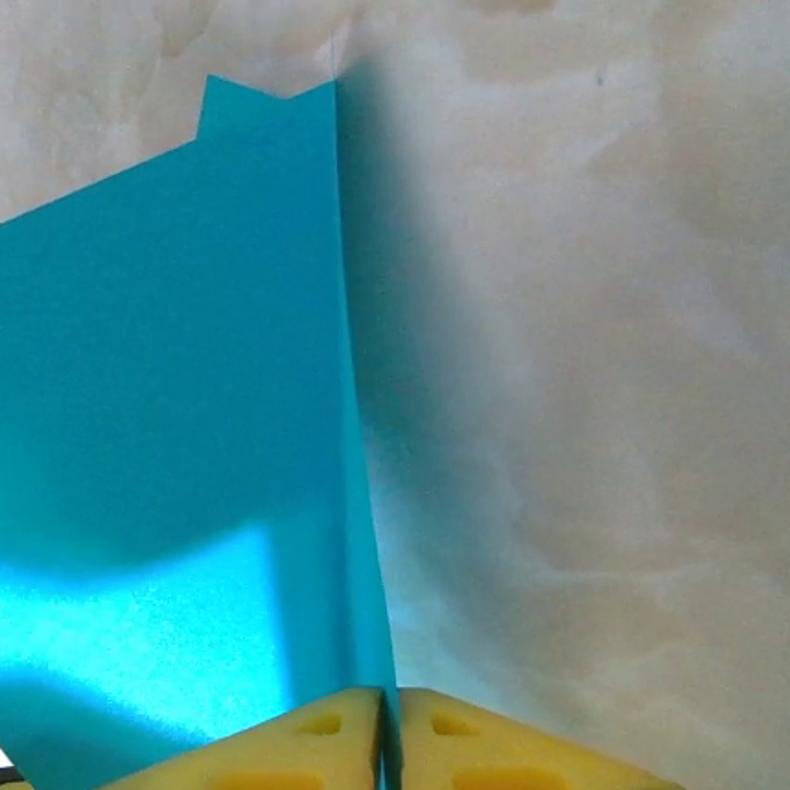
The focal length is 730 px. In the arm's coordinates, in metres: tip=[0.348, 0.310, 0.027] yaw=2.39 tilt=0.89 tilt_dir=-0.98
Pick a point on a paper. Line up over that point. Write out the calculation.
Paper: pixel (129, 463)
Going straight down, the gripper lands at: (469, 681)
Error right in the picture: about -0.049 m
Error up in the picture: about 0.026 m
Picture right, in the arm's axes = (cos(yaw), sin(yaw)) = (cos(2.39), sin(2.39)) = (-0.731, 0.683)
Picture up, in the arm's axes = (-sin(yaw), cos(yaw)) = (-0.683, -0.731)
Move = error right * picture right + error up * picture up = -0.049 * (-0.731, 0.683) + 0.026 * (-0.683, -0.731) = (0.018, -0.052) m
New position = tip + move = (0.348, 0.310) + (0.018, -0.052) = (0.366, 0.258) m
Length of the move = sqrt(0.018^2 + (-0.052)^2) = 0.055 m
Lined up to begin with (within 0.02 m)? 0.055 >= 0.02, so no
